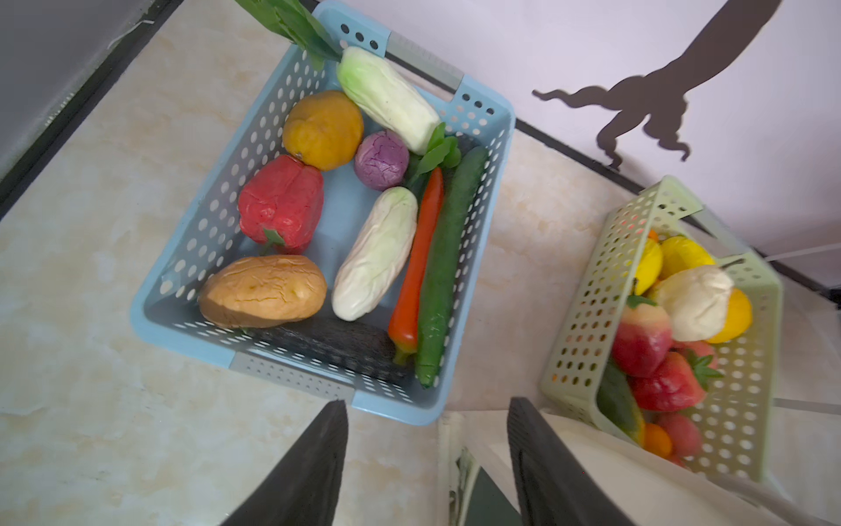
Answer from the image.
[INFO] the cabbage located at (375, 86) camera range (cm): 27.9
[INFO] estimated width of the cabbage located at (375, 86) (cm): 4.7
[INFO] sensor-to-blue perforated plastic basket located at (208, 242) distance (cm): 22.1
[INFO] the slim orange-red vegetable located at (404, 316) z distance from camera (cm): 24.9
